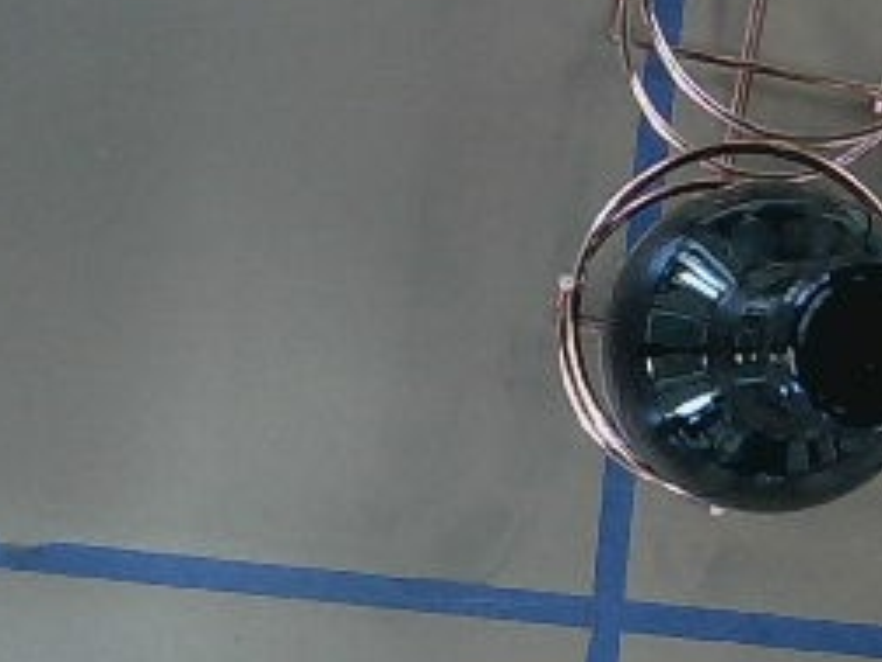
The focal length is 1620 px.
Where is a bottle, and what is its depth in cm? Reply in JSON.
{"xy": [775, 331], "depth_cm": 25.8}
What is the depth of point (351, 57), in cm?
50.3
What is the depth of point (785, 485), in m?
0.335
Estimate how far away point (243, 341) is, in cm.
50.1
